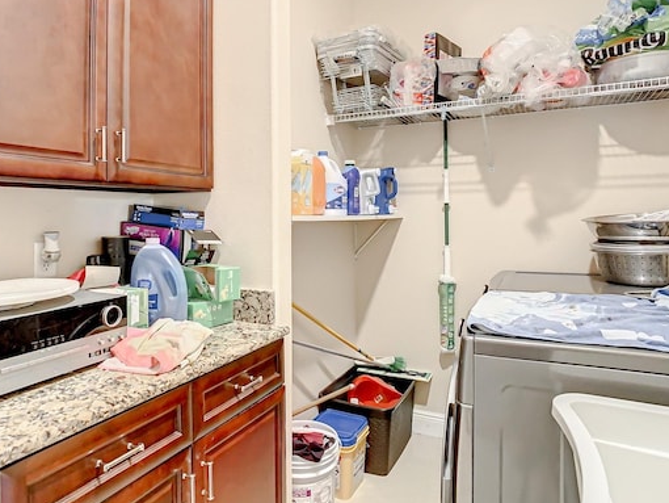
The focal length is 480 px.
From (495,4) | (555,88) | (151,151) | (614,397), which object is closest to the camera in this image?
(614,397)

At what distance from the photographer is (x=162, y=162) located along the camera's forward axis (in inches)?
57.9

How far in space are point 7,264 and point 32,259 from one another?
0.07m

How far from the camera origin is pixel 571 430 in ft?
3.37

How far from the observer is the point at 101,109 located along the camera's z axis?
128cm

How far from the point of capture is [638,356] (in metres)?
1.18

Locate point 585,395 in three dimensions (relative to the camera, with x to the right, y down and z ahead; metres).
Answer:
(0.59, 0.34, 1.16)

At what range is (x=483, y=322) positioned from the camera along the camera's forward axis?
1365 millimetres

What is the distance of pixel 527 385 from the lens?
4.18 ft

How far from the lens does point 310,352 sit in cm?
243

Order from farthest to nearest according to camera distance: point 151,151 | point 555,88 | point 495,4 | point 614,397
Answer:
point 495,4 → point 555,88 → point 151,151 → point 614,397

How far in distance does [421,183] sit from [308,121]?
75 centimetres

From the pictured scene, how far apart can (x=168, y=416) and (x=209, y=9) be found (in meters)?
1.34

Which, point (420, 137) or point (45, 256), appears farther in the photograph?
point (420, 137)

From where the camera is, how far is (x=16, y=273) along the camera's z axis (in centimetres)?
133

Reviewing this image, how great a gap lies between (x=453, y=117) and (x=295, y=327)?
135 cm

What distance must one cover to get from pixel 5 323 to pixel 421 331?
85.0 inches

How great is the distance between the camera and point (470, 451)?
1334 mm

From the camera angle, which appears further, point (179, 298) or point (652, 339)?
point (179, 298)

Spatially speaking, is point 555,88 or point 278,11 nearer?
point 278,11

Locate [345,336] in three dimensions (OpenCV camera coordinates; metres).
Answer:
(0.06, 0.49, 2.79)

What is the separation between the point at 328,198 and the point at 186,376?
3.57ft

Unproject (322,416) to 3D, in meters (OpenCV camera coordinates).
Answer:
(-0.06, 0.77, 2.26)
